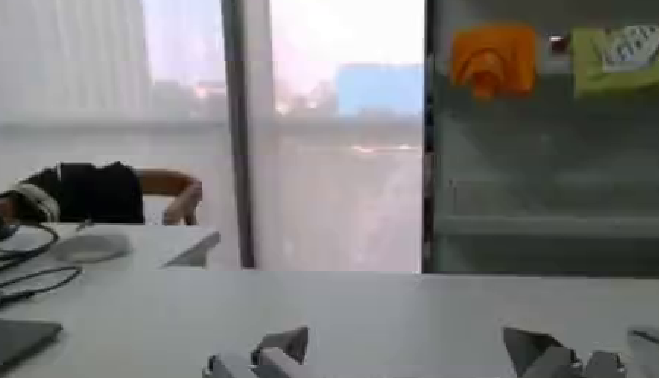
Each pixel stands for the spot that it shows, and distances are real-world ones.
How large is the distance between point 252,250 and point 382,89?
79.8 centimetres

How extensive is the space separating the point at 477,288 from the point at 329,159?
1.289 metres

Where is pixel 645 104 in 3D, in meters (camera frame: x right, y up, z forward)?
(0.921, 0.250, 1.332)

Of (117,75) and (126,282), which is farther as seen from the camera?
(117,75)

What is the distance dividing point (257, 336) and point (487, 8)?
128.0cm

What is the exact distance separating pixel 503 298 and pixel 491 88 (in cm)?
65.7

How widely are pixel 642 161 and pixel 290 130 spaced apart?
1179 mm

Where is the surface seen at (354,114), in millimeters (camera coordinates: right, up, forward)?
(93, 265, 1751)

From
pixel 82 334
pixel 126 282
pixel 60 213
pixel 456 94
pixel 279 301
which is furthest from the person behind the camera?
pixel 60 213

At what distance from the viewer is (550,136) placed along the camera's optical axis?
1.402 meters

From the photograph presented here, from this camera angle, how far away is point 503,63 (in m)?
1.031

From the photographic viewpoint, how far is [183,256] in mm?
734

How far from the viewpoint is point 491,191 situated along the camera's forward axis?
4.476 ft

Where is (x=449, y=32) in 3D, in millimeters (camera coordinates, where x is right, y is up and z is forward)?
(361, 468, 1445)

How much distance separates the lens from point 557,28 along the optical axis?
4.521ft

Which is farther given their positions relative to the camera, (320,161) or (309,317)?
(320,161)

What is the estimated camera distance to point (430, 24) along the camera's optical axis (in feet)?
4.711

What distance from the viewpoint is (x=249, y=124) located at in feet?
6.083

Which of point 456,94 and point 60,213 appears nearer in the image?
point 456,94

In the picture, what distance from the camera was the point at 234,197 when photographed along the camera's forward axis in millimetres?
1910

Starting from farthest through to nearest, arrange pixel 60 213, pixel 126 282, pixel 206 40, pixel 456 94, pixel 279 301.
pixel 206 40, pixel 60 213, pixel 456 94, pixel 126 282, pixel 279 301

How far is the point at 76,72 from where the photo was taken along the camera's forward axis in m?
1.984

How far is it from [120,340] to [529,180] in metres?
1.278
